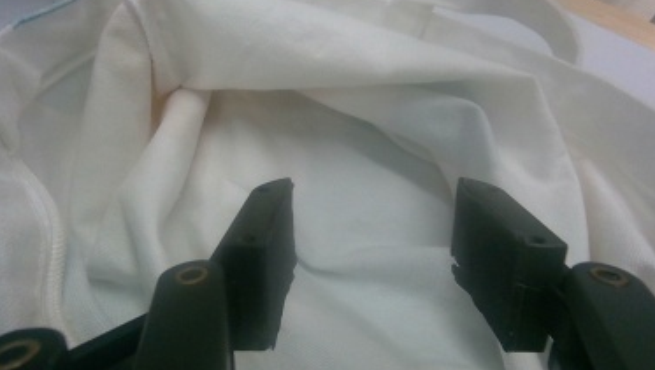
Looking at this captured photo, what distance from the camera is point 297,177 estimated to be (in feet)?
0.655

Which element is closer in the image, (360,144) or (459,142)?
(459,142)

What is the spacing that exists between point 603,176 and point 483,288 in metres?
0.118

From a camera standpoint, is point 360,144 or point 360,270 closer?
point 360,270

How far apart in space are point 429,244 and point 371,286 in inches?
1.49

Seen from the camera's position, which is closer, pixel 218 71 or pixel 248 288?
pixel 248 288

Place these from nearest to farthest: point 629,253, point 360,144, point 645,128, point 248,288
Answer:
point 248,288 → point 629,253 → point 645,128 → point 360,144

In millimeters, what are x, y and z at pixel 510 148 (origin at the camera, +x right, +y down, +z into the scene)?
(84, -17, 172)

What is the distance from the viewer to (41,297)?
0.388ft

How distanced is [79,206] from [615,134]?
0.224 meters

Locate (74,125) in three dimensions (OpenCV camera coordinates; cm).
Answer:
(-11.0, -2.6, 16.9)

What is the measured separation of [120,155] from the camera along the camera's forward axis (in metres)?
0.171

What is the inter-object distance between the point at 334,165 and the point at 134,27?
0.112m

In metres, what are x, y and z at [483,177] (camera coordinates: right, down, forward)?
(0.068, -0.003, 0.164)

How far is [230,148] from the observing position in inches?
7.83

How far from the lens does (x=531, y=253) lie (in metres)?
0.070

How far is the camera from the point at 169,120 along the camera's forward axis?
18.1 cm

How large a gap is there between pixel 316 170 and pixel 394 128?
0.150ft

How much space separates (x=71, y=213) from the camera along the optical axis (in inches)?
5.96

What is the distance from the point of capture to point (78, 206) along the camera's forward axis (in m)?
0.153

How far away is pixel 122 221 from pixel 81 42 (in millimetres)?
80

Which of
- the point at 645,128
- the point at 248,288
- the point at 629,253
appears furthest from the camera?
the point at 645,128

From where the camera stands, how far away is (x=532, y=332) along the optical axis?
7.3cm
